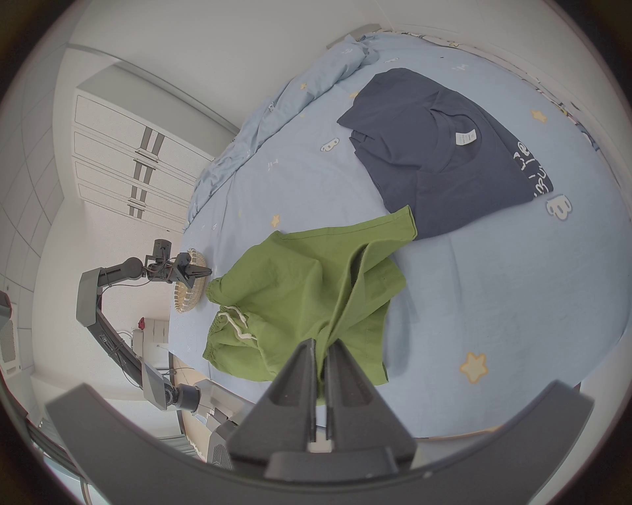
1. depth from camera for the spot at (242, 262)
Use cm. Roughly is fine.
Around 33 centimeters
2. camera to the spot at (272, 223) longer than camera to the spot at (344, 222)?
Yes
3. Compute the depth of the spot at (204, 330) in camera coordinates. Use cm. Roughly is fine.
Around 52 centimeters
4. How far away from the viewer does the spot at (183, 314) sit? Use cm. Roughly is fine.
Around 72 centimeters
5. How far off is the spot at (182, 180) from the spot at (242, 262)? Use cm. Roughly is fine.
Around 167 centimeters
6. Estimate the camera's range to the spot at (194, 132). Use cm. Roughly is fine.
Around 106 centimeters
